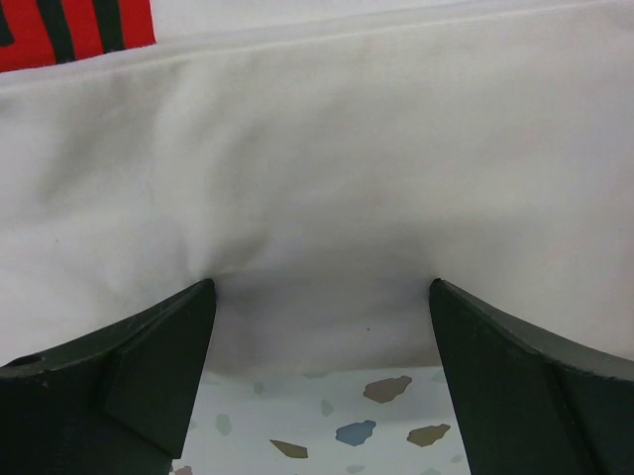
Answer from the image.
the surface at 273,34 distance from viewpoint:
12.6 centimeters
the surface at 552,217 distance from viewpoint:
14.2 centimeters
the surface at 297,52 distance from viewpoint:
12.7 centimeters
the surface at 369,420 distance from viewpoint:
16.8 centimeters
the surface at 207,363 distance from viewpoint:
16.1 centimeters
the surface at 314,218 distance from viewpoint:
14.3 centimeters
